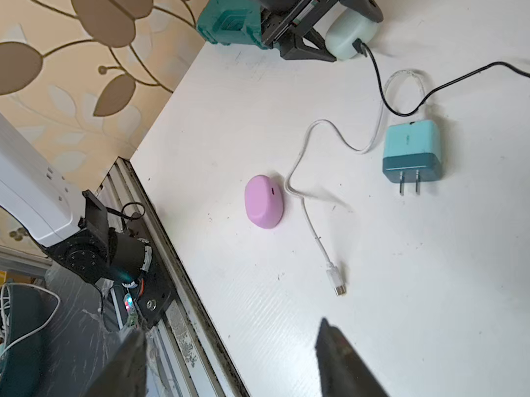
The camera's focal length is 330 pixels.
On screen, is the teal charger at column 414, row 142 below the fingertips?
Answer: no
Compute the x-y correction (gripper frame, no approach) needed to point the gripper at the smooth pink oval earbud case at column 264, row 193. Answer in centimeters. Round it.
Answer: 4 cm right, 11 cm down
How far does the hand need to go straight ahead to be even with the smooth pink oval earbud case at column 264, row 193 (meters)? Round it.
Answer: 0.26 m
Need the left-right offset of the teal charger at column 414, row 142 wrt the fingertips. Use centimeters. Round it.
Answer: 15 cm right
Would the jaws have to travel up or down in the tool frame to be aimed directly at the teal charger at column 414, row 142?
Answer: down
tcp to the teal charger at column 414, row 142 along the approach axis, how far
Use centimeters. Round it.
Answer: 19 cm
